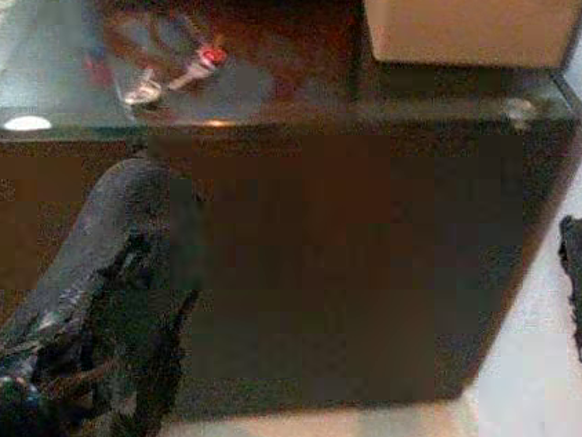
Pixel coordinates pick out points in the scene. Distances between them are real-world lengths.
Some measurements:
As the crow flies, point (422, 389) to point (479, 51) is 52 cm.
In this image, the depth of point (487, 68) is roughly 49 cm.
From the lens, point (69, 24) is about 54 cm away.
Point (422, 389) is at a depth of 81 cm.
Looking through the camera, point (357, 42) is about 51 cm away.
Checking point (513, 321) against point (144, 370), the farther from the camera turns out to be point (513, 321).
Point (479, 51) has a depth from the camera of 48 cm.
